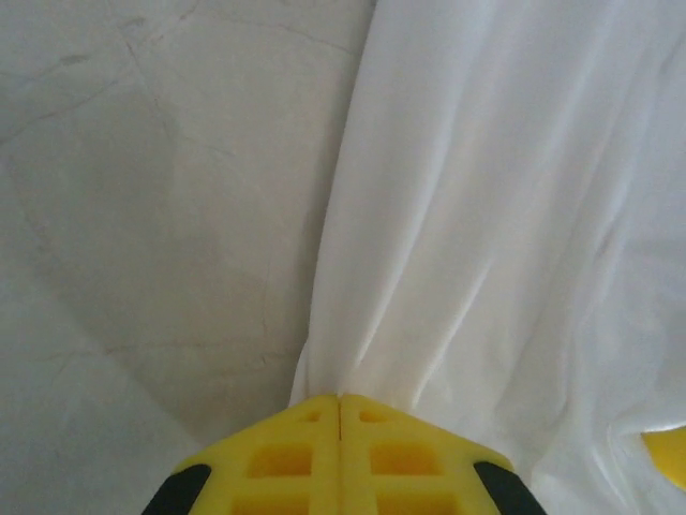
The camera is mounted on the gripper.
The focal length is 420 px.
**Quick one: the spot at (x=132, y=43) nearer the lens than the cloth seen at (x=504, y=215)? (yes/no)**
yes

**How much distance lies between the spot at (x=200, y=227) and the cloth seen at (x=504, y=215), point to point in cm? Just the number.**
8.6

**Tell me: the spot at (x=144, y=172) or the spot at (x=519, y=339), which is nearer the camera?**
spot at (x=144, y=172)

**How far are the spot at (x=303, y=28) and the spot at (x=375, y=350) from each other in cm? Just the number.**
7.6

